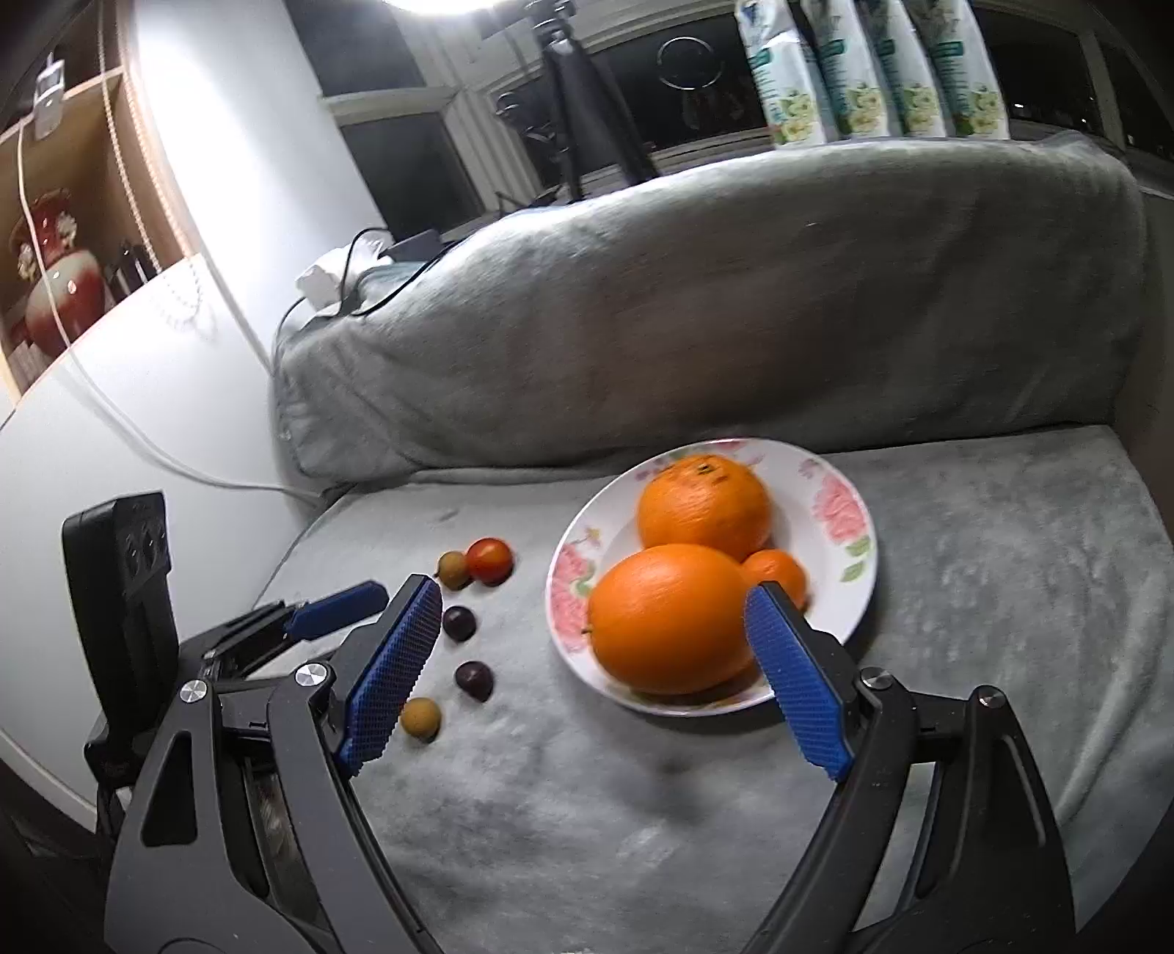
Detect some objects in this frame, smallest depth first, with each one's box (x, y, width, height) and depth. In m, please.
orange fruit: [587, 544, 167, 151], 0.155 m
orange fruit: [743, 550, 66, 60], 0.195 m
orange fruit: [637, 454, 134, 107], 0.212 m
small brown round fruit: [399, 697, 43, 45], 0.221 m
white floral plate: [544, 439, 334, 278], 0.223 m
dark purple berry: [454, 661, 41, 41], 0.235 m
dark purple berry: [442, 605, 36, 38], 0.276 m
red cherry tomato: [466, 538, 48, 48], 0.304 m
small brown round fruit: [436, 551, 35, 40], 0.313 m

